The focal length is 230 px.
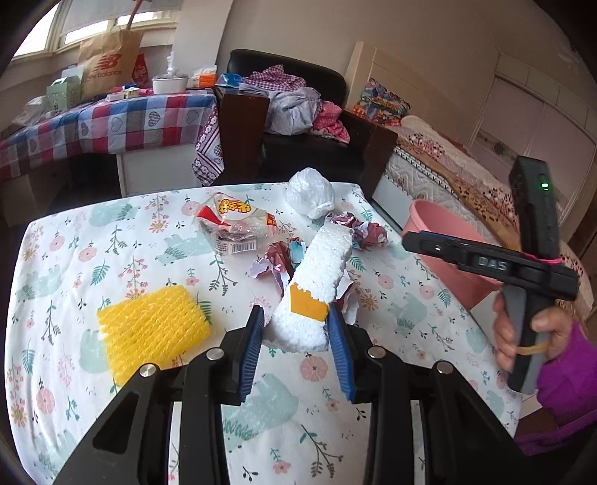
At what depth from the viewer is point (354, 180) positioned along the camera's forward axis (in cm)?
112.7

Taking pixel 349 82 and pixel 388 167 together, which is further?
pixel 349 82

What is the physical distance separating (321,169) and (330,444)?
1.03 meters

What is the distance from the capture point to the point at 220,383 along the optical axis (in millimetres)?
67

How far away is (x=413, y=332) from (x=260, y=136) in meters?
0.85

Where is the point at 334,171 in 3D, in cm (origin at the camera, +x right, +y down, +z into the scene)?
(17.7, -39.2, 103.7)

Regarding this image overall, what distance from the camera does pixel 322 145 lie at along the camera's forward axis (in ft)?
3.30

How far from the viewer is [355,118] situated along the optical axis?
1.07 meters

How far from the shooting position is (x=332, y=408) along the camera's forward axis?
0.14m

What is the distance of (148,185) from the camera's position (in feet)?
2.67

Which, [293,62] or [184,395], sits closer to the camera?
[184,395]

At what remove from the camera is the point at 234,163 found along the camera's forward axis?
0.84m

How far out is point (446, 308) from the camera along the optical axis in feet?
0.79

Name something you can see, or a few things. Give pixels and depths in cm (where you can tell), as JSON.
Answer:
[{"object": "white foam block", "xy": [319, 284], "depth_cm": 12.8}, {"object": "black armchair", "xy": [305, 156], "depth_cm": 93.4}, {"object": "clear snack wrapper", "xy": [235, 228]}, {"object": "checkered side table", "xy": [105, 127]}, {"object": "bed", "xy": [466, 168], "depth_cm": 98.5}, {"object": "floral table", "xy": [75, 261]}]

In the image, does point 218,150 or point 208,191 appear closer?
point 208,191

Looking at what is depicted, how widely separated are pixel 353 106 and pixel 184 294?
5.623 ft

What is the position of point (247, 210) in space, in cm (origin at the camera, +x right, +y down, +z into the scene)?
(-4.4, -3.8, 19.7)

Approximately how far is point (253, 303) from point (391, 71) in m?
1.96
